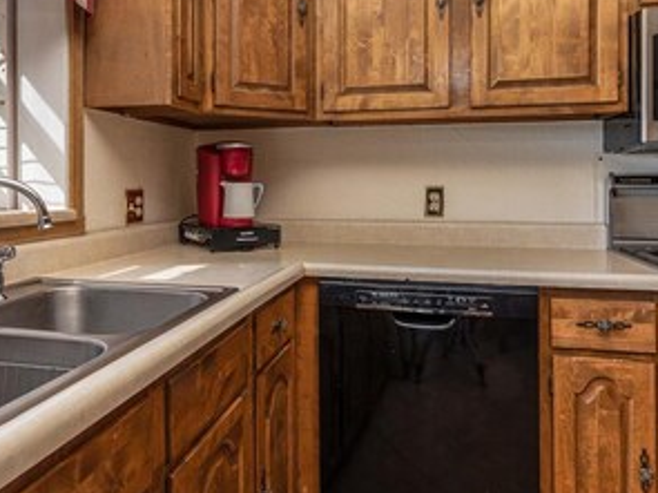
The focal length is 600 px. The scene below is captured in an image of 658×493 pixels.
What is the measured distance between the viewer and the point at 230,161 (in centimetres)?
221

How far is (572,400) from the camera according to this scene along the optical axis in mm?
1764

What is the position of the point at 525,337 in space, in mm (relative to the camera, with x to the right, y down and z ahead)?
(524, 239, 1746)

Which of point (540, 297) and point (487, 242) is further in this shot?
point (487, 242)

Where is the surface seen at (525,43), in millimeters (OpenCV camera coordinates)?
(619, -659, 1953)

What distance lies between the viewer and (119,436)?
0.85 metres

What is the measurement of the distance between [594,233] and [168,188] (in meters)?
1.58

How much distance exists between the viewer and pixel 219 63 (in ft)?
6.02

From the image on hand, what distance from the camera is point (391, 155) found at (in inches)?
94.2

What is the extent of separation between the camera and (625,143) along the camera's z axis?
6.69 feet

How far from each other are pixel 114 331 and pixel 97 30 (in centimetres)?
88

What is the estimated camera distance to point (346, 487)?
191 centimetres

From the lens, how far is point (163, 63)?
1.64m

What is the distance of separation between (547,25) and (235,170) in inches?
45.6

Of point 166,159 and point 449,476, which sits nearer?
point 449,476

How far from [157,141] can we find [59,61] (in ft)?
2.02

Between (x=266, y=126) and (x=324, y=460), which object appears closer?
(x=324, y=460)

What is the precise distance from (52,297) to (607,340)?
1.44m

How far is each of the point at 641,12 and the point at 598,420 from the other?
117cm

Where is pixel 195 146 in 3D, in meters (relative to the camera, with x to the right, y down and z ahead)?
(-0.58, -0.44, 2.52)

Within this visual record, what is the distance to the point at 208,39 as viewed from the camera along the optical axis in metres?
1.79
